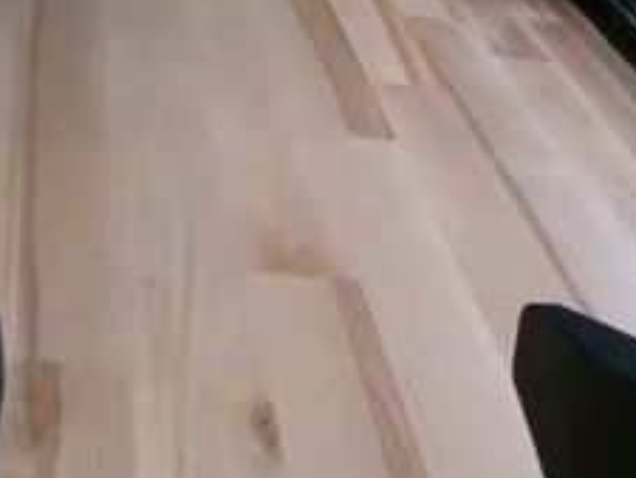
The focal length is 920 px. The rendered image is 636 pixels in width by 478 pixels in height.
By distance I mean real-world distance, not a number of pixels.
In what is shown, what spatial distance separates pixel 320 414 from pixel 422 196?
0.451 ft

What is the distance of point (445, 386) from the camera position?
31.5cm

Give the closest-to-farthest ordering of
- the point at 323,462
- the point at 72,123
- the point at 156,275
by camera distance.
the point at 323,462 → the point at 156,275 → the point at 72,123

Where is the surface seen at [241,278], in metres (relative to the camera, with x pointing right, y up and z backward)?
(-0.028, -0.014, -0.327)

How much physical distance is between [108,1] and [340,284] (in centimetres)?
21.3

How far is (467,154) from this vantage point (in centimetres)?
43.7

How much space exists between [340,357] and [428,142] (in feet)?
0.507

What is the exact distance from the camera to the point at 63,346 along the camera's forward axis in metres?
0.279

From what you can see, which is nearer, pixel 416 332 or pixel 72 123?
pixel 416 332

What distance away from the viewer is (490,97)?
1.598 feet

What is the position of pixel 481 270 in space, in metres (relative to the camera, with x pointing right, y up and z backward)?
(0.062, -0.012, -0.371)

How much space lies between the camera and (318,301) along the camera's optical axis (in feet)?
1.081

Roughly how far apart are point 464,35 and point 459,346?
26.0 cm

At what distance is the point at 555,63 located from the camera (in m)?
0.540

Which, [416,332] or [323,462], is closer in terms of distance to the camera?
[323,462]

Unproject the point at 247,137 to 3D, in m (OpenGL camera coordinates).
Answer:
(-0.031, 0.044, -0.397)

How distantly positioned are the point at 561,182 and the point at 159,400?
23.9cm

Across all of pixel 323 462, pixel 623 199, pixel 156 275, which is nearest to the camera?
pixel 323 462

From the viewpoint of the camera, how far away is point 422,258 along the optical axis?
0.366 meters

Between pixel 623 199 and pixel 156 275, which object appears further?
pixel 623 199

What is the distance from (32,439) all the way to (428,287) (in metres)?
0.161

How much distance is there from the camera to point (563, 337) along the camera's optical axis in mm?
101

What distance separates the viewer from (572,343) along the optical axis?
99mm
